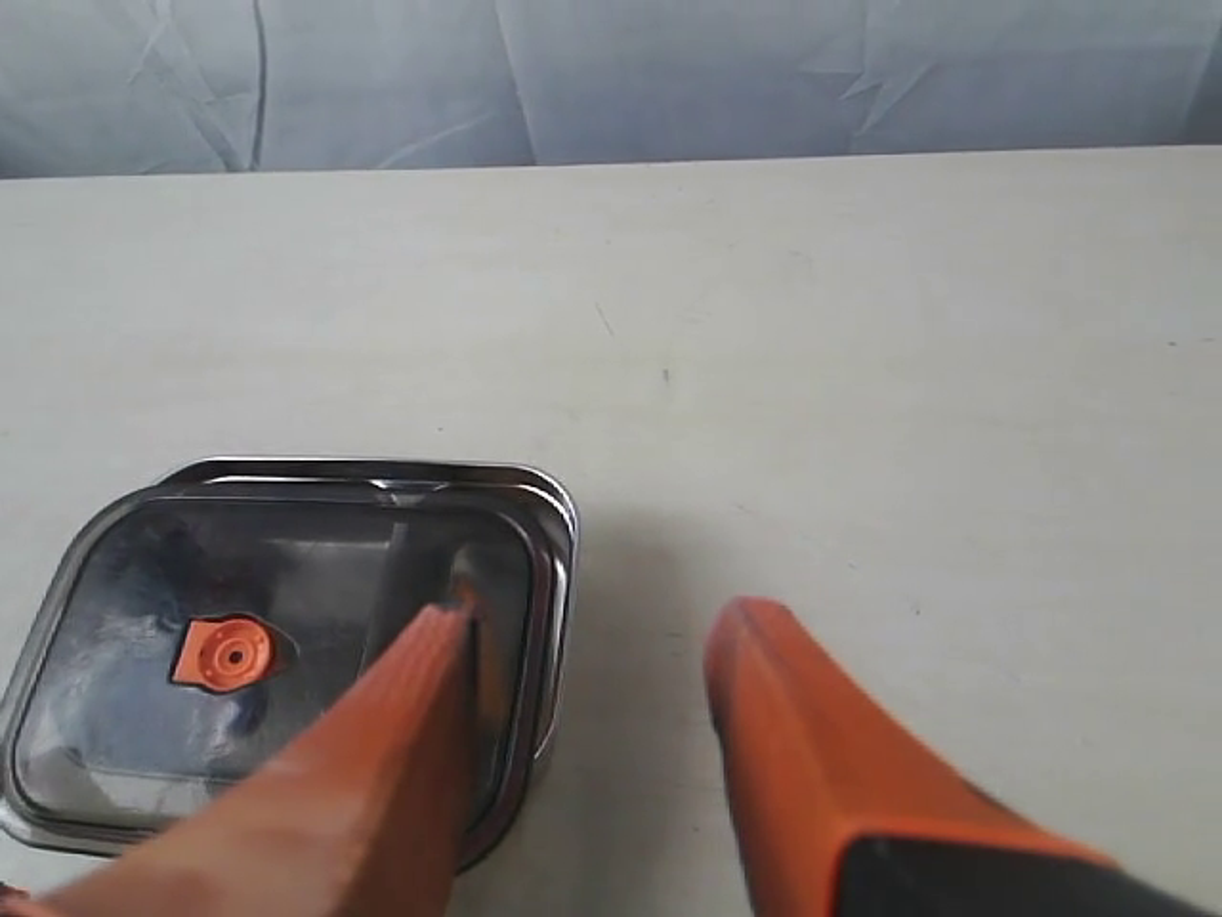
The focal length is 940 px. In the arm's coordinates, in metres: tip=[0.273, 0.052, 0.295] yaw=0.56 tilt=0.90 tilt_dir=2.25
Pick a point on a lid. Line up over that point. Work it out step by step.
Lid: at (222, 600)
Spot straight below the gripper: (697, 890)
Offset right in the image ≈ -0.200 m
Offset up in the image ≈ 0.109 m
Image right, in the arm's axes = (cos(yaw), sin(yaw)) = (cos(0.56), sin(0.56)) = (0.847, 0.531)
Image up, in the arm's axes = (-sin(yaw), cos(yaw)) = (-0.531, 0.847)
Move = offset right × image right + offset up × image up = -0.200 × (0.847, 0.531) + 0.109 × (-0.531, 0.847) = (-0.227, -0.014) m
Target = tip + move = (0.273, 0.052) + (-0.227, -0.014) = (0.046, 0.038) m
Length of the move = √((-0.227)² + (-0.014)²) = 0.227 m
Lined up to begin with (within 0.02 m)? 0.227 ≥ 0.02, so no
